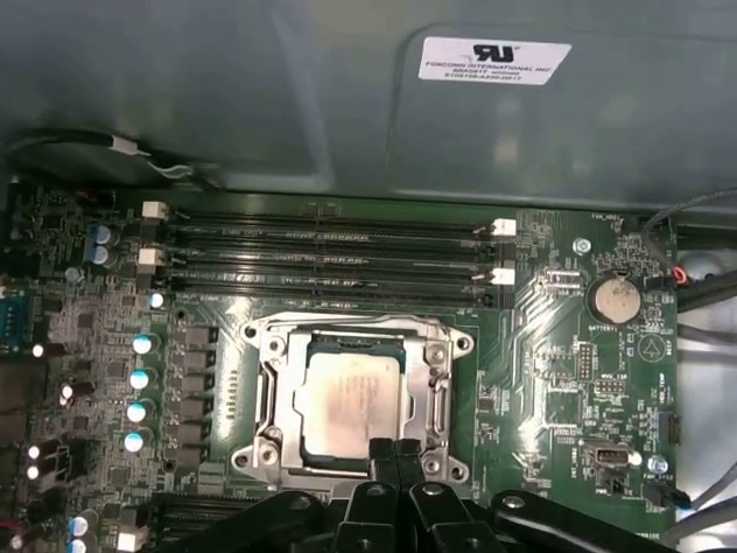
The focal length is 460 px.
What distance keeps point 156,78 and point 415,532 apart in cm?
12.9

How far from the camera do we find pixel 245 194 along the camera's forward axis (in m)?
0.21

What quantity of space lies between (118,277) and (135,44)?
0.13m

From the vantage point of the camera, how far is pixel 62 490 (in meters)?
0.20

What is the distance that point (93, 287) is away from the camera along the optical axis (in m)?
0.21

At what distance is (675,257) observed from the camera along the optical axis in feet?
0.69

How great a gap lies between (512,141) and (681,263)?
0.14 metres

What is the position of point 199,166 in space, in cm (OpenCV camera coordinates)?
(-7.1, -4.6, 19.3)

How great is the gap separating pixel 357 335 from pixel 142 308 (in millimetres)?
96

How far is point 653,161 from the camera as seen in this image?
0.500 ft

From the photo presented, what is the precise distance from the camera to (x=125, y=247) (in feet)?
0.68

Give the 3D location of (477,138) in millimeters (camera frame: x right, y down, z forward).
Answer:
(34, -43, 144)

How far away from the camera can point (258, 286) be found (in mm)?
205

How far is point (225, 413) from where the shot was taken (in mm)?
201

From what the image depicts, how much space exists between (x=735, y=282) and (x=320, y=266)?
0.635 ft

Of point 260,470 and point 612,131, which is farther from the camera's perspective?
point 260,470

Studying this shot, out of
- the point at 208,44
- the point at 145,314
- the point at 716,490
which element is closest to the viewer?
the point at 208,44

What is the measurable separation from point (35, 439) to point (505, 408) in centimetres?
20.7

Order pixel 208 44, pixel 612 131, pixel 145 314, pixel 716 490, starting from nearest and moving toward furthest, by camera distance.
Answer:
pixel 208 44, pixel 612 131, pixel 716 490, pixel 145 314

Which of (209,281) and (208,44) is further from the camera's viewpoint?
(209,281)

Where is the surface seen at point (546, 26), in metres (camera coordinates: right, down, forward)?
(0.034, -0.047, 0.087)

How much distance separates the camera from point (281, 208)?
8.21 inches

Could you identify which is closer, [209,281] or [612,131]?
[612,131]
